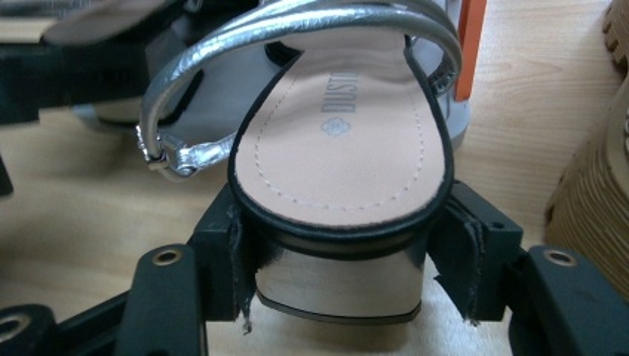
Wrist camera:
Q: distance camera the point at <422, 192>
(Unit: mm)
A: 71 millimeters
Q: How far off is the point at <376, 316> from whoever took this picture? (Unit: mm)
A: 83 millimeters
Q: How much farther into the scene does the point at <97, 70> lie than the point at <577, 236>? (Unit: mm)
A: 21 millimeters
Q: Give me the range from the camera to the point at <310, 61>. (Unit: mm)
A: 113 millimeters
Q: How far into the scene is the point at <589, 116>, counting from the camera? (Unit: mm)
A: 159 millimeters
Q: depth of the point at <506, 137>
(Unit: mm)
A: 158 millimeters
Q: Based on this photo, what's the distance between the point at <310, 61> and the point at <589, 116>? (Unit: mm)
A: 146 millimeters
